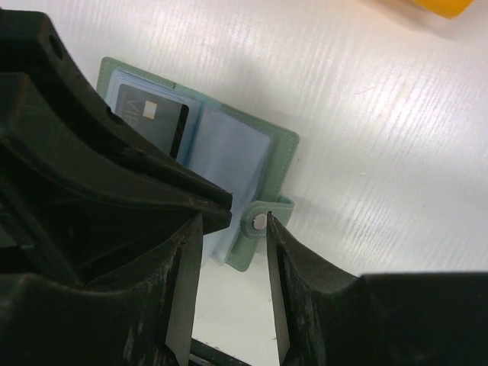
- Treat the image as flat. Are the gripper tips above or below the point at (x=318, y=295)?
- Above.
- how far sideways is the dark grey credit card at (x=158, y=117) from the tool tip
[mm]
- Left 55 millimetres.
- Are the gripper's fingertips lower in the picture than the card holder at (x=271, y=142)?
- Yes.
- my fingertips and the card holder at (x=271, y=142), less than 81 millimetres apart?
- Yes.
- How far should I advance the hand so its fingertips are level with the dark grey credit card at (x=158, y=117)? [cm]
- Approximately 9.0 centimetres.
